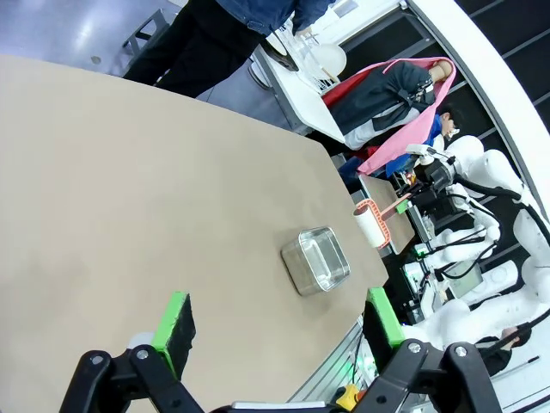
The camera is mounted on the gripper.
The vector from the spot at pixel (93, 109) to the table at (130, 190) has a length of 144mm.
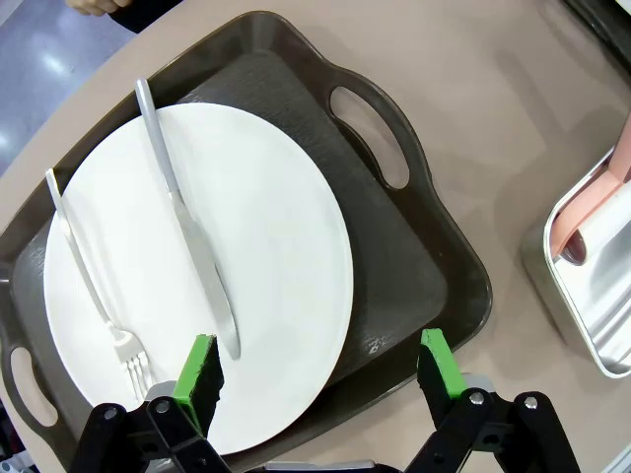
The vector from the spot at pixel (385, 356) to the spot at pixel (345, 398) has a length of 39mm.
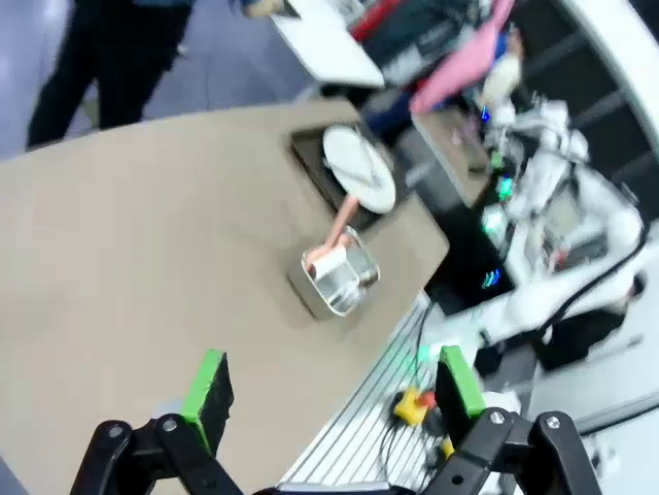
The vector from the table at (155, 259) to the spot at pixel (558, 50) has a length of 4757mm.
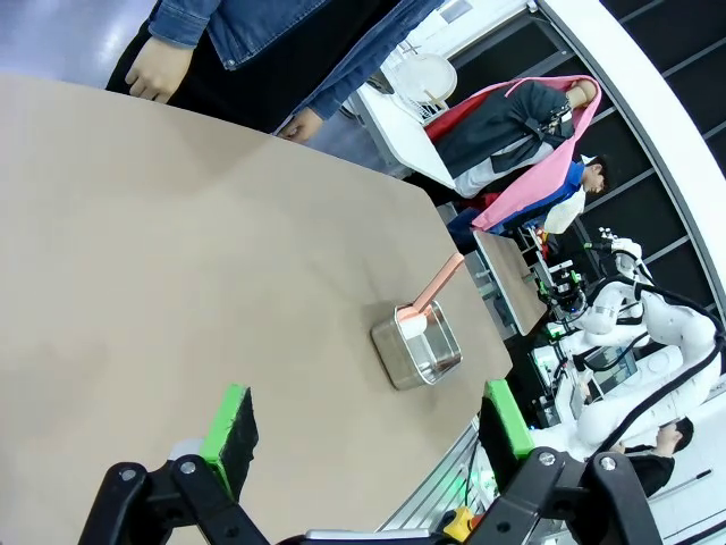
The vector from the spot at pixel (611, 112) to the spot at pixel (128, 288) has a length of 5091mm.
